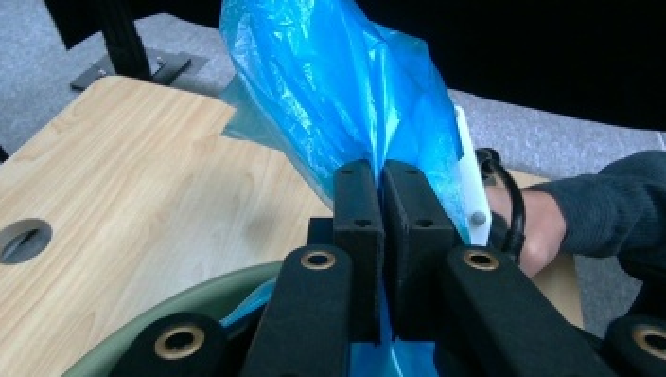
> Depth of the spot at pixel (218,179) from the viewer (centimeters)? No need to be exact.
44
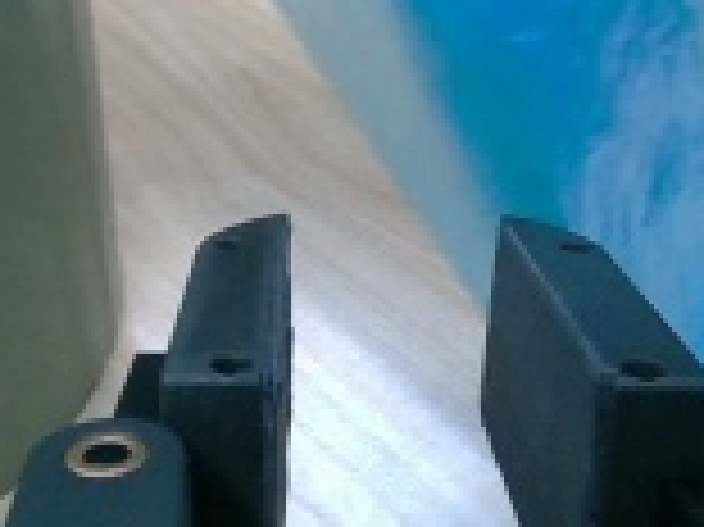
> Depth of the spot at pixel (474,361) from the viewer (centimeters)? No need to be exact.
26
